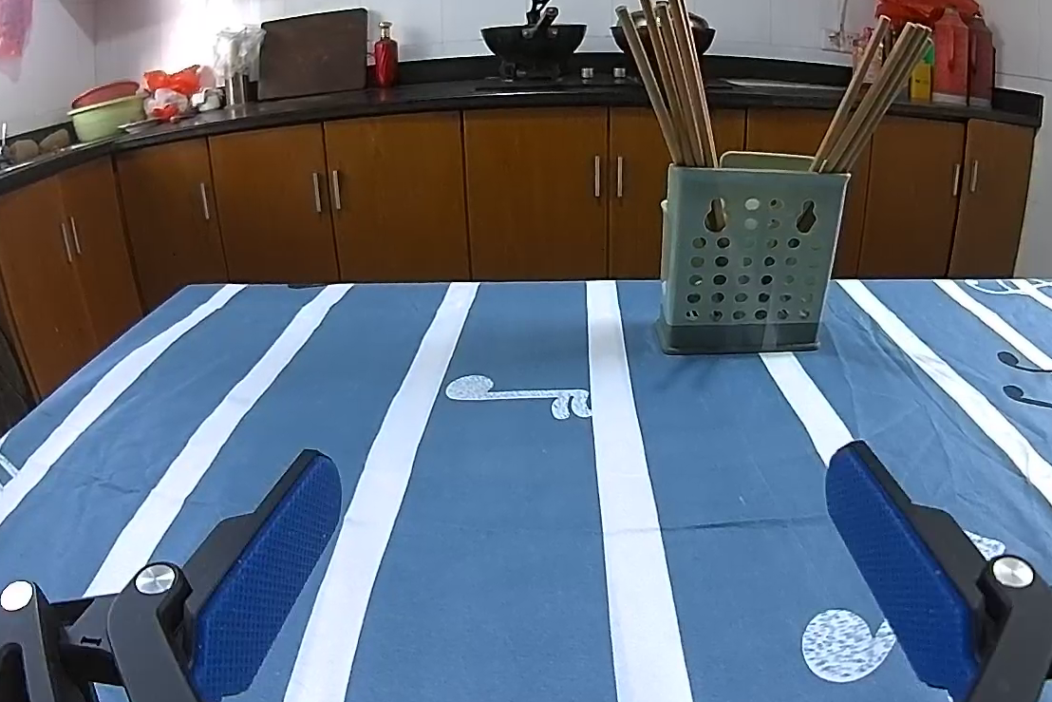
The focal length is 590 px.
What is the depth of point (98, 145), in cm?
128.0
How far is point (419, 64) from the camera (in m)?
1.918
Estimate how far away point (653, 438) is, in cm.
34.6
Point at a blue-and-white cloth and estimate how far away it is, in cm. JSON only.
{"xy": [588, 640], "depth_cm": 21.0}
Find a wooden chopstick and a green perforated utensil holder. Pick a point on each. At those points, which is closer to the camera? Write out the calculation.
Wooden chopstick: pixel (841, 118), depth: about 36.7 cm
Green perforated utensil holder: pixel (752, 229), depth: about 41.0 cm
Compare the depths: 36.7 < 41.0
Answer: wooden chopstick
